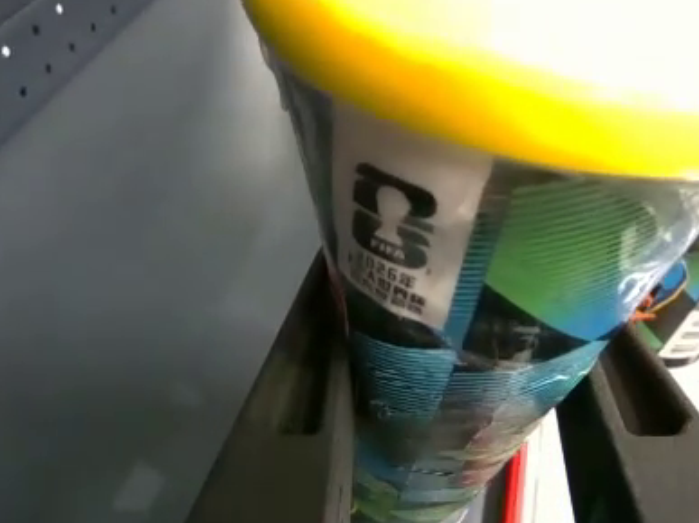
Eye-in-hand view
The picture puts pixel (282, 211) at a depth of 312mm.
From the camera's viewpoint, the closer of pixel (239, 266) and pixel (199, 64) is pixel (239, 266).
The depth of pixel (6, 105) is 346mm.
